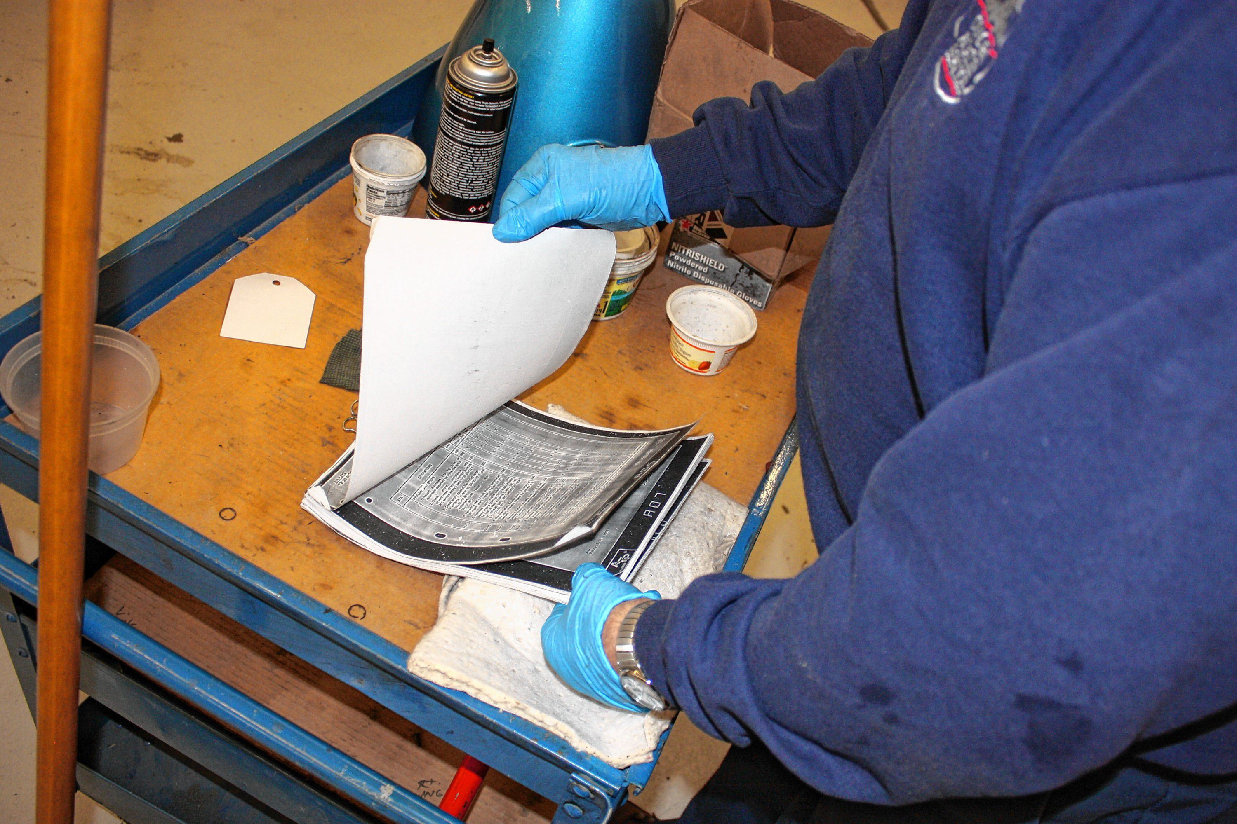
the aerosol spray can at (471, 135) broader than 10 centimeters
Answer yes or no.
No.
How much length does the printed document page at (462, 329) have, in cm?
26.4
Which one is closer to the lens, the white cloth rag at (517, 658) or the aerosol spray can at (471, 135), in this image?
white cloth rag
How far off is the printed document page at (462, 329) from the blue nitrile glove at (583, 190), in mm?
170
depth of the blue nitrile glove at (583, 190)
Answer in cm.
87.2
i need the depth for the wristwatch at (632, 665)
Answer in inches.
26.8
